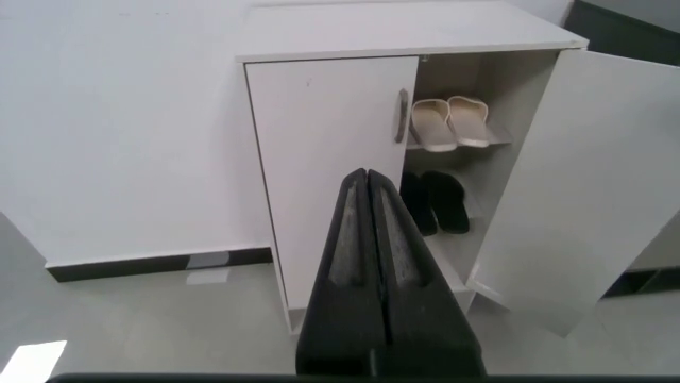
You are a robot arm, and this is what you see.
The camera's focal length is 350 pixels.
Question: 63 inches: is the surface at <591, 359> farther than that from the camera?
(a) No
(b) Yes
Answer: a

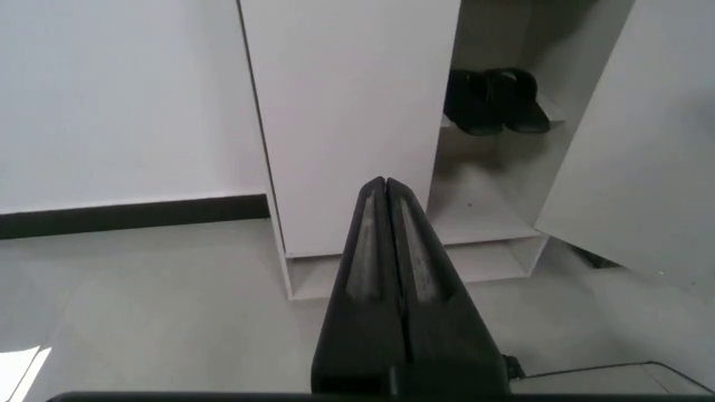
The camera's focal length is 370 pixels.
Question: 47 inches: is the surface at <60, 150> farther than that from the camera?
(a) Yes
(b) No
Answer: b

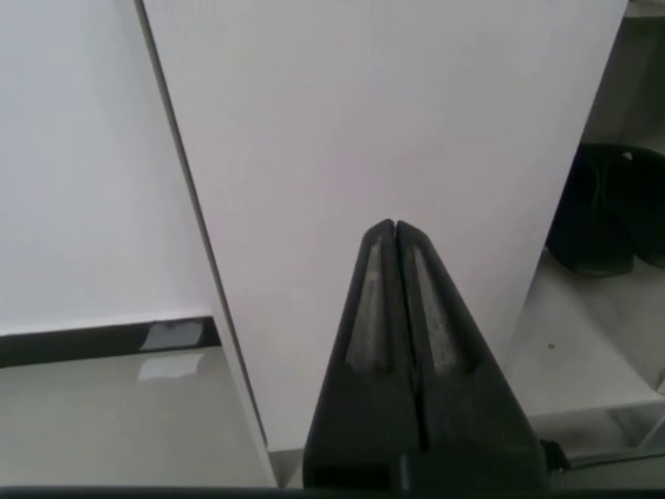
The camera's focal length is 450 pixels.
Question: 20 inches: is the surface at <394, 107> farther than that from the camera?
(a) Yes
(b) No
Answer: b

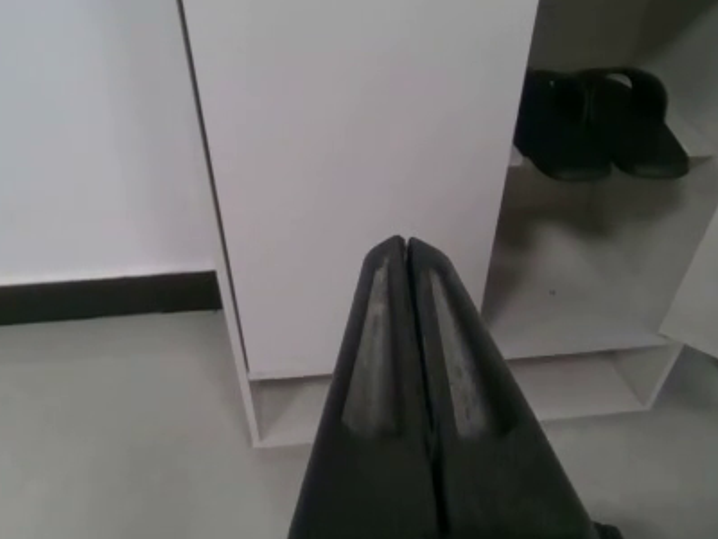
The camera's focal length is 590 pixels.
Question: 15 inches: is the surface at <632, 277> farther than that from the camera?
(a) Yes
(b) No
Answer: a

